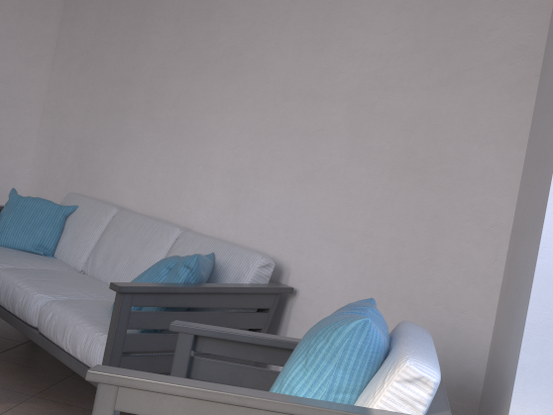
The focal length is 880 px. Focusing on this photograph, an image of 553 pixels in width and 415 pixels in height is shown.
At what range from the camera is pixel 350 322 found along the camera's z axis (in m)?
2.06

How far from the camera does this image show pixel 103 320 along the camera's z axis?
3493 millimetres

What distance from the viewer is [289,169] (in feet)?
12.7

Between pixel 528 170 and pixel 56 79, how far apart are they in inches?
162

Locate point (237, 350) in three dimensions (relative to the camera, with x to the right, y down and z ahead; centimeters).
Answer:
(-12, 43, 271)

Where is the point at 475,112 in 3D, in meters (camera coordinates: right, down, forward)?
(0.70, -0.33, 3.08)

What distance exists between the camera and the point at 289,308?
375 centimetres

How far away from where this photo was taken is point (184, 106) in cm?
465

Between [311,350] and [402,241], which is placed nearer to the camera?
[311,350]

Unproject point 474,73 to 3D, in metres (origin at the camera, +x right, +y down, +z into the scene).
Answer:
(0.70, -0.48, 3.11)

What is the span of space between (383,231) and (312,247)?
1.34ft

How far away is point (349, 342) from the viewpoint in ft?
6.75

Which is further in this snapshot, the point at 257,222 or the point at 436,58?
the point at 257,222

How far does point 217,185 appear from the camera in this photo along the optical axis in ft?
14.1

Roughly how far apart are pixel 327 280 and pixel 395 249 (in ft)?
1.29

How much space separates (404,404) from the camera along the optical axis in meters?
1.95

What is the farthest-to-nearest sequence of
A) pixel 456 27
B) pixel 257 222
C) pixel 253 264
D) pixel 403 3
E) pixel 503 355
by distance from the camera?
pixel 257 222 > pixel 253 264 > pixel 403 3 > pixel 456 27 > pixel 503 355

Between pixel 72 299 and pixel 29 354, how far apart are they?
0.69 meters

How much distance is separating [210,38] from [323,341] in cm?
275

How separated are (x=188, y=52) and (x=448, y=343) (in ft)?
7.67

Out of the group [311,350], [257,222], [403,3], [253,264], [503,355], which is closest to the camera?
[311,350]

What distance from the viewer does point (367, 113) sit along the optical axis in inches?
139

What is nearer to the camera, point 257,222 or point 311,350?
point 311,350
